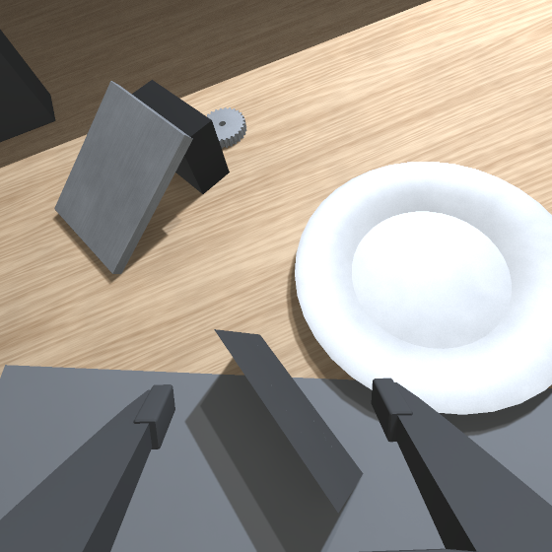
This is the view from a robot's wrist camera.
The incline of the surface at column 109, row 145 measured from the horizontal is 31 degrees.
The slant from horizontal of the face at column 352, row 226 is 21 degrees.
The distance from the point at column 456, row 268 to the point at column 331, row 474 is 17 cm.
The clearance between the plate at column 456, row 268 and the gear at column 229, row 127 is 12 cm.
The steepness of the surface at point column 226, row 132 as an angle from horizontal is 1 degree.
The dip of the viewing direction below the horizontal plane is 63 degrees.
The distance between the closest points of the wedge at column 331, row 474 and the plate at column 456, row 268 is 3 cm.
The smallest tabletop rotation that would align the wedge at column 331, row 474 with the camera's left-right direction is 54 degrees.
